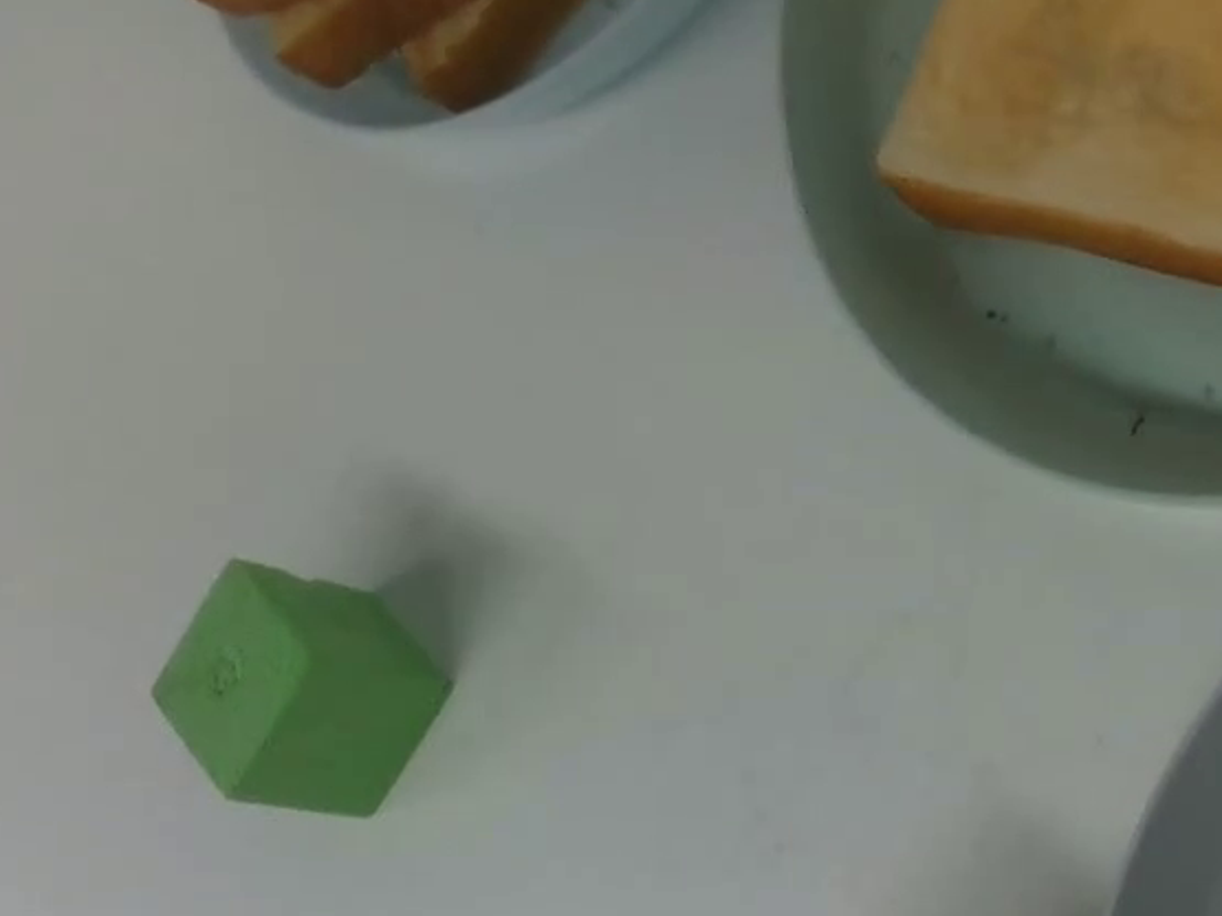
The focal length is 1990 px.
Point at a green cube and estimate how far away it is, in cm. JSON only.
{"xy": [304, 690], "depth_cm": 37.1}
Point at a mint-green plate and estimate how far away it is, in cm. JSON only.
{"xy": [1165, 386], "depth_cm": 30.9}
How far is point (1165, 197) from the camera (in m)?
0.292
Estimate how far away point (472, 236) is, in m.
0.410
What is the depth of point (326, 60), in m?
0.396
